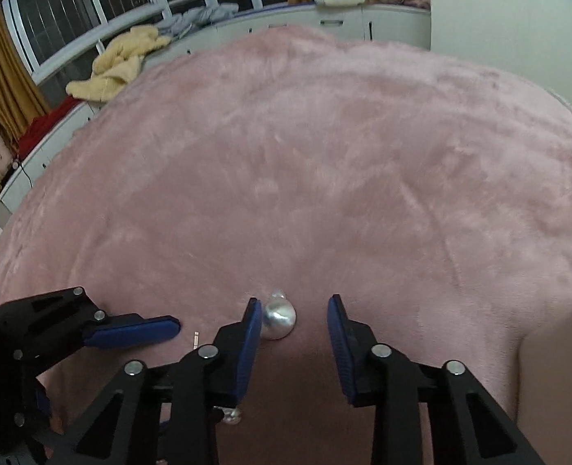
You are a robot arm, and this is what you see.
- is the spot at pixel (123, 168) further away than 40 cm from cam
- No.
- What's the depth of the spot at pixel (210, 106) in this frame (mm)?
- 271 mm.
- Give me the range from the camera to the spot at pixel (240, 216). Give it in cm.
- About 16.7 cm.
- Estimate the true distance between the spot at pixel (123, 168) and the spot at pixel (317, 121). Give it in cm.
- My estimate is 19.7 cm.
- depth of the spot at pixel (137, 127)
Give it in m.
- The camera is 0.230 m from the spot at pixel (137, 127).
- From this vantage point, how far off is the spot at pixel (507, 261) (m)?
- The camera is 0.116 m from the spot at pixel (507, 261).
